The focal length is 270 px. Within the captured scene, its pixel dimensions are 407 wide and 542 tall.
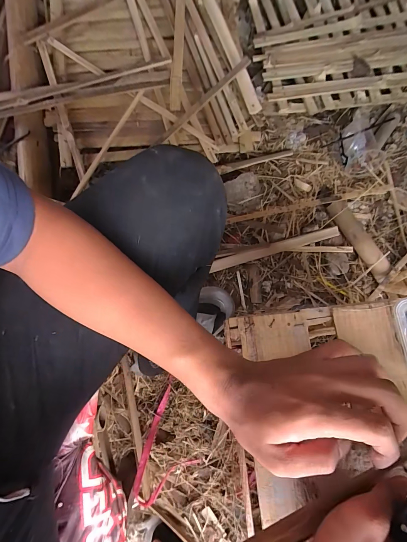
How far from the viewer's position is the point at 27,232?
0.231 m

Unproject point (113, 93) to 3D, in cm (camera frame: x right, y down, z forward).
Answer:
(-22.5, -44.0, 74.6)

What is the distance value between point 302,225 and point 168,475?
2.341 ft

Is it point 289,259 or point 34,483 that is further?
point 289,259

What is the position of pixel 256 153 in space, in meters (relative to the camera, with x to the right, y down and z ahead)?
(0.154, -0.327, 0.809)

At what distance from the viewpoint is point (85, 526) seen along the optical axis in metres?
0.380

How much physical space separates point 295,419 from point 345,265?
25.02 inches

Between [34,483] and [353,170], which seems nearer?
[34,483]

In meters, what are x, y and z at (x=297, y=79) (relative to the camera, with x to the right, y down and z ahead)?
(0.272, -0.541, 0.835)

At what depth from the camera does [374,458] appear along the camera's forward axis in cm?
16.7

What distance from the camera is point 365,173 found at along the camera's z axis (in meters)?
0.774

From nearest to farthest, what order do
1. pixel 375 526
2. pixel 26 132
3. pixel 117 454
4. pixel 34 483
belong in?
pixel 375 526, pixel 34 483, pixel 117 454, pixel 26 132

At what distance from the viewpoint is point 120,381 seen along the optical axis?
0.658 meters

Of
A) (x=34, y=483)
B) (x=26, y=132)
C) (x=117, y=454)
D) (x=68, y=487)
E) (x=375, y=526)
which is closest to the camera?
(x=375, y=526)

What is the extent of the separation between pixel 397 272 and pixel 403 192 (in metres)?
0.249

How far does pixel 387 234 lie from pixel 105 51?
900 mm

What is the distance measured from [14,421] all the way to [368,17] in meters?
1.306

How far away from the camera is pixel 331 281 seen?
0.714m

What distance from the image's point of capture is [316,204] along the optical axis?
28.03 inches

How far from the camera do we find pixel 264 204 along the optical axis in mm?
741

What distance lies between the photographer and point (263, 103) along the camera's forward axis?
31.86 inches

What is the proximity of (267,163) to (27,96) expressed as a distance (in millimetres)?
638
